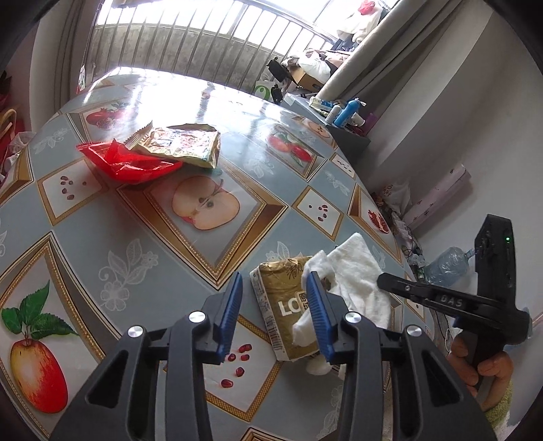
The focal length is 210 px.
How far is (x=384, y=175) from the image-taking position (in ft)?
4.40

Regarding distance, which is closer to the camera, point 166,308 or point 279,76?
point 166,308

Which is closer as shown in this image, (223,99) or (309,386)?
(309,386)

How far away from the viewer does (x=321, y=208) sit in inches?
10.90

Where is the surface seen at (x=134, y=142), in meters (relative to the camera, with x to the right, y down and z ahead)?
(-0.147, -0.093, 0.177)

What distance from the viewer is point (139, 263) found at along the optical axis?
0.13m

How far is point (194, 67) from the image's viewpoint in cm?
153.0

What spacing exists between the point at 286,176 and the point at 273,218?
0.299 ft

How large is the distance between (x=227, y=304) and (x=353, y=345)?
0.185 feet

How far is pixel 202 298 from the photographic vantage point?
0.14 metres

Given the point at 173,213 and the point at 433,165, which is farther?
the point at 433,165

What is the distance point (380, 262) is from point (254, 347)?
0.718ft

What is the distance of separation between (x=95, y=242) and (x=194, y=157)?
0.411 feet

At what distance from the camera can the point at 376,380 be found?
4.4cm

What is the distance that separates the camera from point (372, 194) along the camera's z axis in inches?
56.55

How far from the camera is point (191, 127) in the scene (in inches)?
9.33

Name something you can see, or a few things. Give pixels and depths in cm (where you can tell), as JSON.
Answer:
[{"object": "gold snack bag", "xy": [185, 144], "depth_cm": 20.6}, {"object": "red wrapper", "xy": [129, 163]}, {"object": "dark cabinet", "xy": [350, 139], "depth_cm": 109.0}, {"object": "round table", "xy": [112, 237], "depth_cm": 12.9}, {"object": "gold tissue pack", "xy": [288, 302], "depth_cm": 13.8}]

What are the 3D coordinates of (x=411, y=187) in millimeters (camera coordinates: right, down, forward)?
(1218, -356, 1500)
